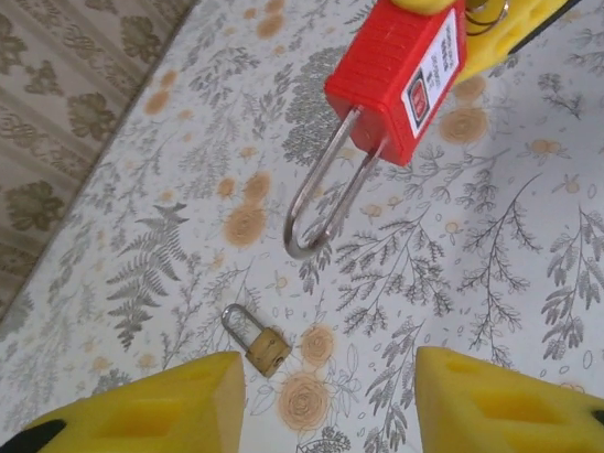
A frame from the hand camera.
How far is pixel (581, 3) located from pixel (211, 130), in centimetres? 39.1 centimetres.
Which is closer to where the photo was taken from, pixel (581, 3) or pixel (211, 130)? Pixel (581, 3).
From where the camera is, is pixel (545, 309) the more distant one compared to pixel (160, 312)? No.
